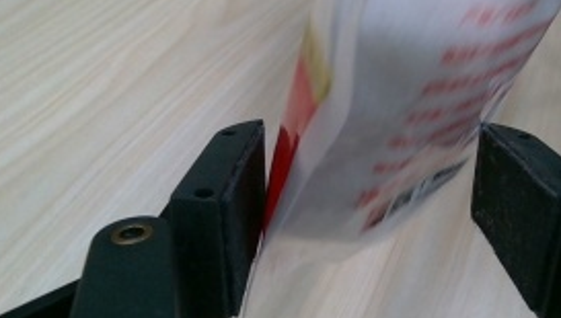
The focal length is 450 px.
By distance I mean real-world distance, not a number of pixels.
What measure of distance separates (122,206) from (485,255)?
0.589 ft

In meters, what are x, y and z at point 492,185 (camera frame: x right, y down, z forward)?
(0.049, 0.006, 0.098)

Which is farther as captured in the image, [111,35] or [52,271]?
[111,35]

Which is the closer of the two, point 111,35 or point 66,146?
point 66,146

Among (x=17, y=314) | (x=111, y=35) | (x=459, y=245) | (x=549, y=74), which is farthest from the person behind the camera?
(x=549, y=74)

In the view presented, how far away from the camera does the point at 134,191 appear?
22.4cm

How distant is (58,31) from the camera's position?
0.288 m

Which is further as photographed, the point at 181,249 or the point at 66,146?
the point at 66,146

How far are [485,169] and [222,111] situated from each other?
0.588 feet

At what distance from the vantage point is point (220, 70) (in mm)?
280

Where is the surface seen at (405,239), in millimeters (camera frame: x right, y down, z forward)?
(63, 40, 219)

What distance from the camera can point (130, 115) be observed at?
25.3 centimetres

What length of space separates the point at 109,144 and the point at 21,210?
4.8cm

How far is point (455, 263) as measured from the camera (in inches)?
8.36

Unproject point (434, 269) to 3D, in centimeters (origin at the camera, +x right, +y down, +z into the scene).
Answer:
(7.5, 5.4, 21.0)

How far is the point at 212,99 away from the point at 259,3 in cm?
10.4

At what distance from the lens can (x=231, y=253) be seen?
3.22 inches

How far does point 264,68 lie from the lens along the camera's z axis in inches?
11.26

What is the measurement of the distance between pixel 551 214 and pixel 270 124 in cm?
19.5

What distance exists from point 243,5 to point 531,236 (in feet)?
0.933

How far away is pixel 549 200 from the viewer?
74 millimetres

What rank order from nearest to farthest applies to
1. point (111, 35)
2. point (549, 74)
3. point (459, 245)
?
point (459, 245) → point (111, 35) → point (549, 74)

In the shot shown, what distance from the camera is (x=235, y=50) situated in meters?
0.294
